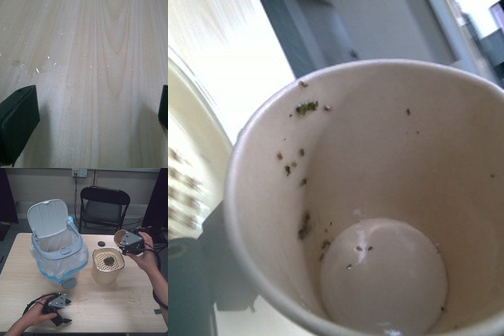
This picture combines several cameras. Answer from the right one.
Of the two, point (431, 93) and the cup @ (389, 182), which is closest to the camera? point (431, 93)
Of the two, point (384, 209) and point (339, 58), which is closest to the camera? point (384, 209)
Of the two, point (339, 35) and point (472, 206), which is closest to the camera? point (472, 206)
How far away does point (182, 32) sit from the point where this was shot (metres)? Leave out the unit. 0.341
